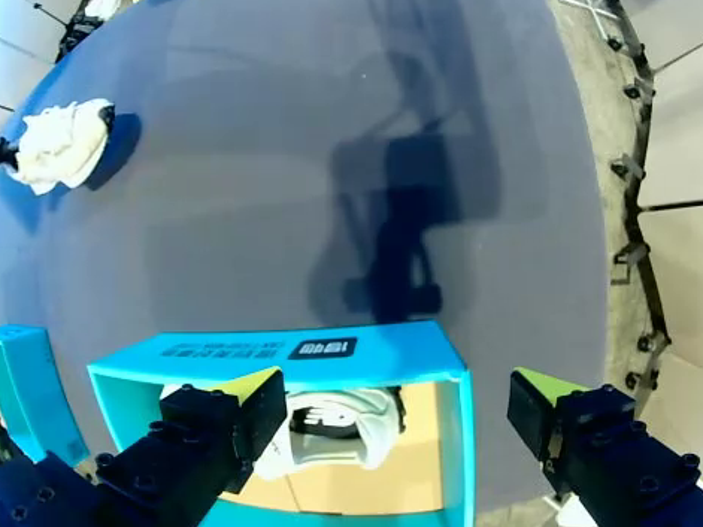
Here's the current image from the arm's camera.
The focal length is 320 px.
* **the spot at (530, 263) depth value (centimeters):** 31.6
* **the spot at (400, 378) to the spot at (530, 263) dist (centimeters):** 22.0
* **the spot at (355, 259) depth estimate (centimeters):** 33.7
